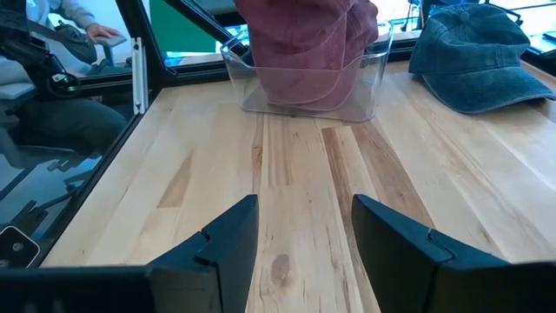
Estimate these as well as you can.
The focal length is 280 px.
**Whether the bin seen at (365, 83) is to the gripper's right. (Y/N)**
Y

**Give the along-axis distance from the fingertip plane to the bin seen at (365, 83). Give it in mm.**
353 millimeters

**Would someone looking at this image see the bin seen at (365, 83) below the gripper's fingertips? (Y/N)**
N

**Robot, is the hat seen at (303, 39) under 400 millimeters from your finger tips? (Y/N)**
Y

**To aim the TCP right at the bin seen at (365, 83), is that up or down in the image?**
up

